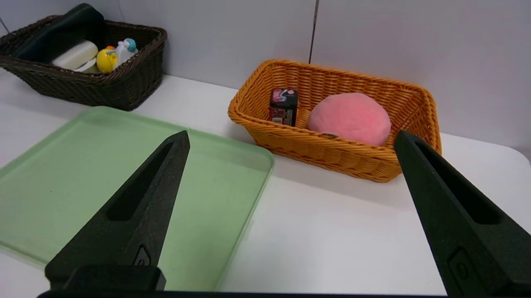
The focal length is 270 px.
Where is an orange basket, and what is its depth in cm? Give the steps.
Location: (367, 162)
Edges: (233, 98), (440, 142)
Apparent size = sqrt((440 - 233)^2 + (142 - 98)^2) = 212 px
Real size: about 28.9 cm
Depth = focal length * real size / apparent size = 270 * 28.9 / 212 = 36.8 cm
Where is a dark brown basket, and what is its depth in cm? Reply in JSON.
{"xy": [118, 89], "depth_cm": 46.7}
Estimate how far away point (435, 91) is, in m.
0.454
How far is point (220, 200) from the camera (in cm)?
37.7
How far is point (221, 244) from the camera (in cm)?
33.0
